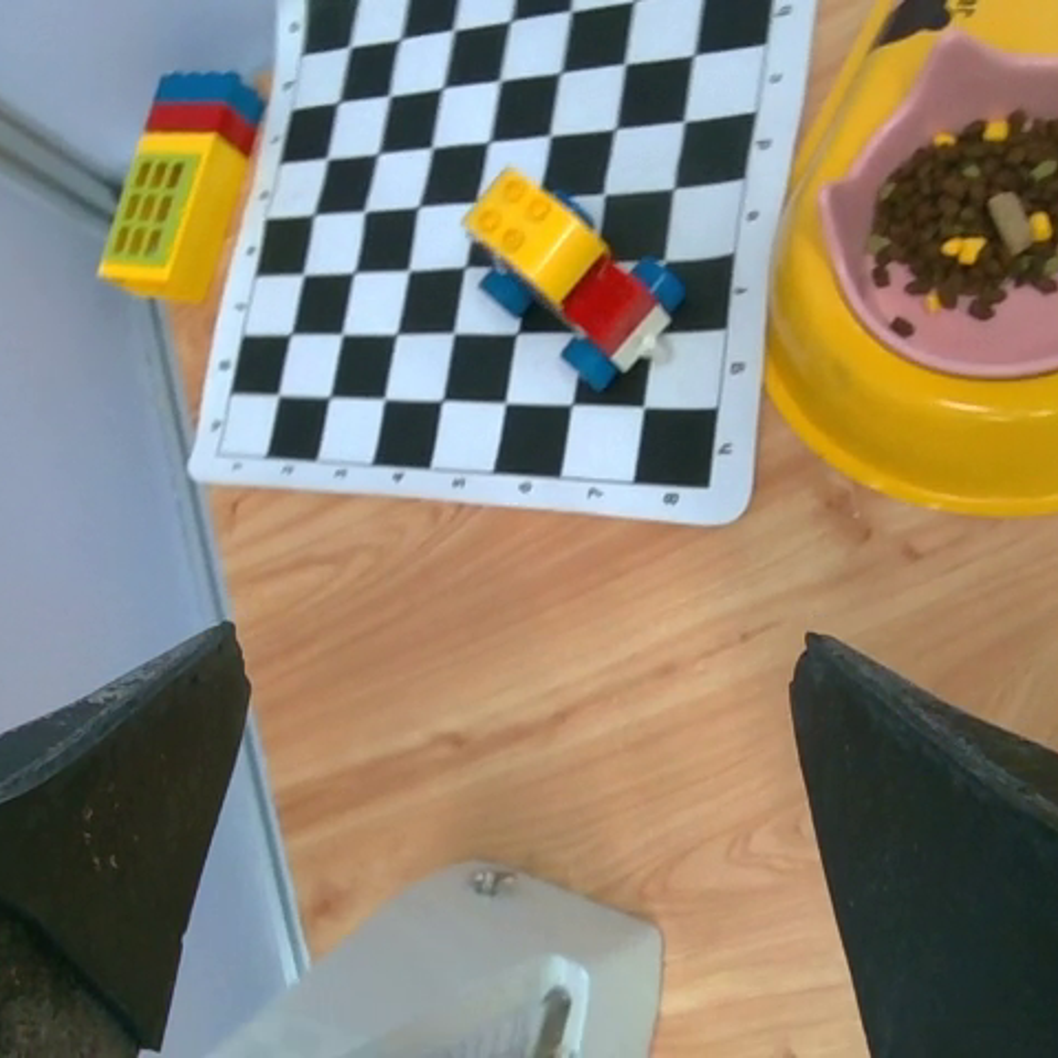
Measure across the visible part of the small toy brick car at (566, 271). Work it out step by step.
Actual span ≈ 10.7 cm
Edges: (482, 196), (663, 358)
Span in the image = √((663 - 482)² + (358 - 196)²) = 243 px
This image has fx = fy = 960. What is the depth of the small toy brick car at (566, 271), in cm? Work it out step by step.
Depth = focal length · actual span / span in the image = 960 · 10.7 / 243 = 42.3 cm
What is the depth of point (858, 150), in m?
0.384
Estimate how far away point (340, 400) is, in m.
0.529
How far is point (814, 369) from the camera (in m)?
0.394
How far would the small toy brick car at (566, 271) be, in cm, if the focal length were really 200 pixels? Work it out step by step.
Depth = focal length · actual span / span in the image = 200 · 10.7 / 243 = 8.8 cm
